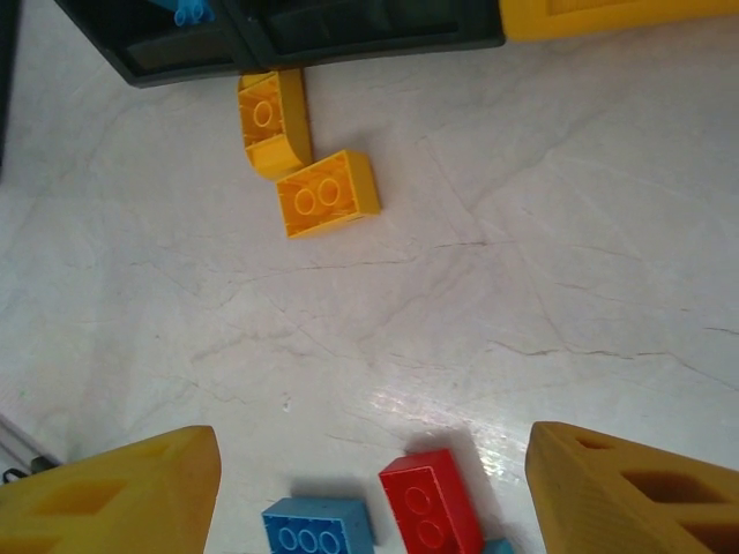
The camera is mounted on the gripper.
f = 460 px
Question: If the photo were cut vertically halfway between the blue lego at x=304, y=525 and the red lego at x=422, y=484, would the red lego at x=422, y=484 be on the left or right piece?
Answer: Right.

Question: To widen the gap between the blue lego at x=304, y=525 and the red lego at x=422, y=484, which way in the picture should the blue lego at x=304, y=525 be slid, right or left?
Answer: Left.

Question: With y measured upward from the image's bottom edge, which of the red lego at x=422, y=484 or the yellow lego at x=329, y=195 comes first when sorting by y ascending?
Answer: The red lego.

